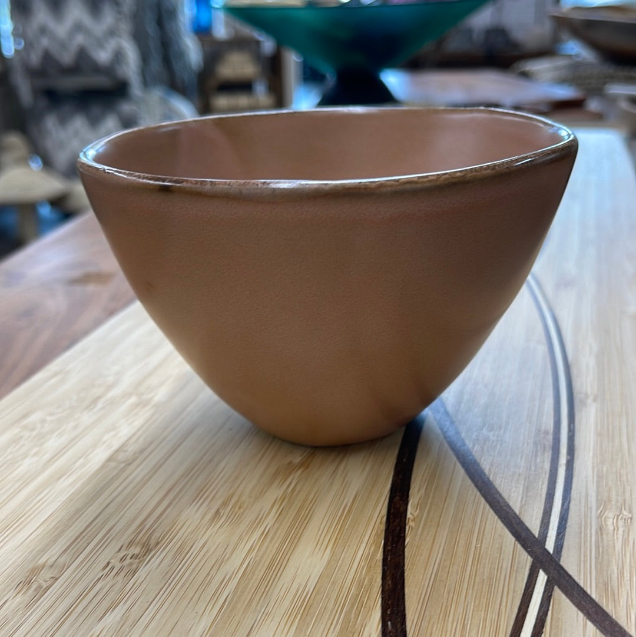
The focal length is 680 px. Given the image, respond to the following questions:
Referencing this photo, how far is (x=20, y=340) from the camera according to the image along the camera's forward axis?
1.51 ft

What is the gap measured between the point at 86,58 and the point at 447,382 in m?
2.34

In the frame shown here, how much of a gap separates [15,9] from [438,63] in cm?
185

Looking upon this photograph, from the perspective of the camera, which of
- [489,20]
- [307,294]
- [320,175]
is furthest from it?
[489,20]

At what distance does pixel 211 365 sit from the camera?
29 cm

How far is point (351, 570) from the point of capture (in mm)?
260

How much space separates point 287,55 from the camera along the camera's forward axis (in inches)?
143

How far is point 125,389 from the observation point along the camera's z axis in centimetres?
38

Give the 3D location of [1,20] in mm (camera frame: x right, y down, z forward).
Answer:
(-1249, -1176, 2689)

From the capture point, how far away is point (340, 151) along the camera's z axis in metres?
0.45

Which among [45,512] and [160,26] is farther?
[160,26]

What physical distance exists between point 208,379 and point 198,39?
3415mm

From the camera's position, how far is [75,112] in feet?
7.97

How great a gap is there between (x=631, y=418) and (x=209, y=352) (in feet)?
0.73

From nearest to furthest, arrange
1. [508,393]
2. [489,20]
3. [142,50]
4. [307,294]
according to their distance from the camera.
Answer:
[307,294]
[508,393]
[142,50]
[489,20]

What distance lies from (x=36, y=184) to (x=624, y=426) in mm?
2115

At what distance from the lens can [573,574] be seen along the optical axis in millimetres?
257

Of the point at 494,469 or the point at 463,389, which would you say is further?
the point at 463,389

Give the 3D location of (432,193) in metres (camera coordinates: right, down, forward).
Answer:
(0.04, -0.04, 0.23)

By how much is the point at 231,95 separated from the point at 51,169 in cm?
125

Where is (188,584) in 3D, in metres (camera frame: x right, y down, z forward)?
(-0.05, 0.10, 0.25)

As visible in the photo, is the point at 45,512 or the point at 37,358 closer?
the point at 45,512

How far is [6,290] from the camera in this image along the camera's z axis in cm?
54
